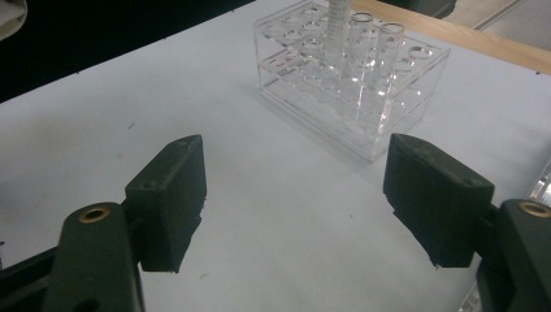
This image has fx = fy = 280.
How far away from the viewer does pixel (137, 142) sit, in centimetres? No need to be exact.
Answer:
28cm.
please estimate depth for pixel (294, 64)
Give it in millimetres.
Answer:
266mm.
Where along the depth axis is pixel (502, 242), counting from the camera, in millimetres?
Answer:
62mm.
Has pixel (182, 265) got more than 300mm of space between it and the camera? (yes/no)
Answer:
No.
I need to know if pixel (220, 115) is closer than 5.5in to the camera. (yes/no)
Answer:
No.
